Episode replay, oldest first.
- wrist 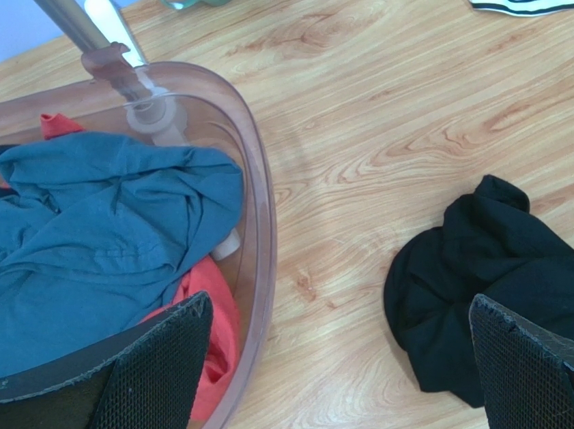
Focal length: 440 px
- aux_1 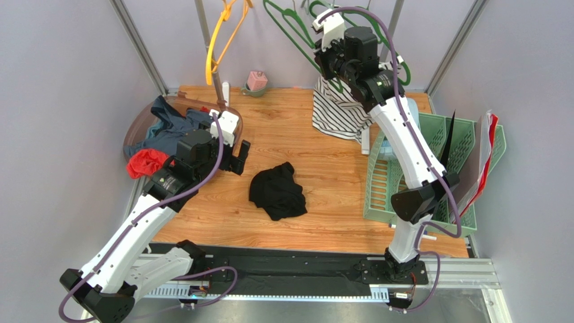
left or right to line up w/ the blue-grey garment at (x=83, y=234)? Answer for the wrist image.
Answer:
left
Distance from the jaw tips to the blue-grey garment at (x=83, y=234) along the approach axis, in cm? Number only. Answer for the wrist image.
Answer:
17.8
